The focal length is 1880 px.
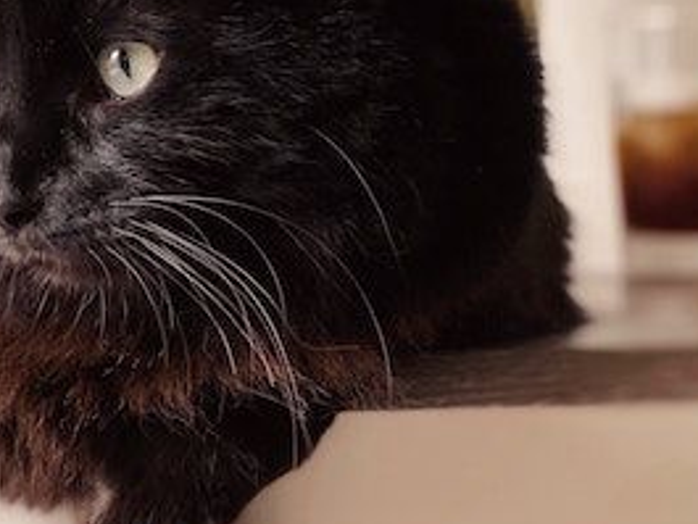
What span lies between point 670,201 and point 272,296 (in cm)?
38

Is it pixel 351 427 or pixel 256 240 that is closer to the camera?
pixel 256 240

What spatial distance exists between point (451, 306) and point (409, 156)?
0.24 feet

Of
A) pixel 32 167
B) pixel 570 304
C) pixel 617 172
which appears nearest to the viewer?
pixel 32 167

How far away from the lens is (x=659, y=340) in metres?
0.71

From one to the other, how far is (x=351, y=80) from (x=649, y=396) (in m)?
0.16

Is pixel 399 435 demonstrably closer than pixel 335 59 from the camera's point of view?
No

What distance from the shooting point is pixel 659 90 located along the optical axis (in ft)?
3.45

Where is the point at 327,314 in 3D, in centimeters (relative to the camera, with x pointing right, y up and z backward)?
(-1, -2, -71)

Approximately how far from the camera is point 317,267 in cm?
71

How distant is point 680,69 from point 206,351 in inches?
18.2

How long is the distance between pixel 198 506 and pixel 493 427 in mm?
518

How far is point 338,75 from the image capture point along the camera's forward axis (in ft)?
2.27

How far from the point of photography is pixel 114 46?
2.29 feet

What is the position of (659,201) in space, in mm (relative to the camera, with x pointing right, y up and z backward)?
(171, 33, -1025)

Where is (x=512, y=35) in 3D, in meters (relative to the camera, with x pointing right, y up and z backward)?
(0.07, 0.09, -0.77)

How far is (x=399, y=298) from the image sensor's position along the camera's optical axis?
0.73m

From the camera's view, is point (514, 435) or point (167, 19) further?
point (514, 435)

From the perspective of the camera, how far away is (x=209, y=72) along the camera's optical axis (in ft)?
2.25

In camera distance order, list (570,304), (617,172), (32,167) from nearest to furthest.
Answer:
(32,167)
(570,304)
(617,172)

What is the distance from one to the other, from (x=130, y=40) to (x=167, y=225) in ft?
0.23

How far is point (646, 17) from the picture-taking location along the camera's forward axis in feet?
3.57

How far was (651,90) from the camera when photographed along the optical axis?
105 centimetres
